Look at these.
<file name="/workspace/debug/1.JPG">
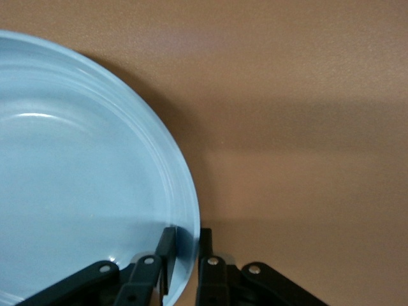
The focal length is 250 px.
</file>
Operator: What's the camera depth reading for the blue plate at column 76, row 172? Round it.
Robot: Around 14 cm.
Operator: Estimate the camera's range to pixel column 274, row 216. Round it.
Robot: Estimated at 16 cm.
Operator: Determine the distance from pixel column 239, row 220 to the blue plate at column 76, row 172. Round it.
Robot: Around 10 cm.
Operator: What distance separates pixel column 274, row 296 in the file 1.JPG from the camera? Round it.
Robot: 9 cm from the camera.
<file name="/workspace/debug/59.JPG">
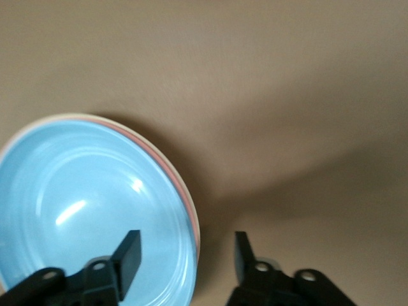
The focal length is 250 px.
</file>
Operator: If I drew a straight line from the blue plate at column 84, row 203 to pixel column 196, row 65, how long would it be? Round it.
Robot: 16 cm
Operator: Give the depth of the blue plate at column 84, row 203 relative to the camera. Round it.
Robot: 22 cm.
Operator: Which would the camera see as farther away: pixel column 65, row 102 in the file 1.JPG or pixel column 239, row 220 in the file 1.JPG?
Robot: Pixel column 239, row 220 in the file 1.JPG is the farther one.
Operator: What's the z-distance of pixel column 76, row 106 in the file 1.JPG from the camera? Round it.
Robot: The depth is 13 cm.
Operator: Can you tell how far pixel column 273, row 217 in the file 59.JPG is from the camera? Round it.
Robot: I'd say 20 cm.
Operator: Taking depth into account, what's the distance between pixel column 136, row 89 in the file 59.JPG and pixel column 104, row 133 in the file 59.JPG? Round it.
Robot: Approximately 4 cm.
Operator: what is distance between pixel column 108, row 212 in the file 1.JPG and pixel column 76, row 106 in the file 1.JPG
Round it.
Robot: Straight line: 6 cm.
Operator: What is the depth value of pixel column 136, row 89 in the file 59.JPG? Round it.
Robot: Depth: 20 cm.
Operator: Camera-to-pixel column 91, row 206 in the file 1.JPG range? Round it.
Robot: 14 cm or so.
